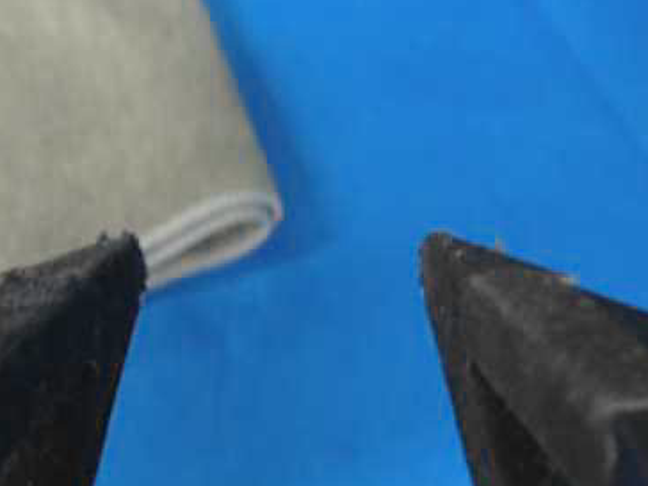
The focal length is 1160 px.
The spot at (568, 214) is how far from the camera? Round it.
38 cm
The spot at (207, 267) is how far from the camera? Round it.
37 cm
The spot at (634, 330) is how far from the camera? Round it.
11 cm
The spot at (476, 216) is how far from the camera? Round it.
38 cm
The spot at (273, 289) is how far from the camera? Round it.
37 cm
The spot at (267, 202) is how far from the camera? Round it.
36 cm
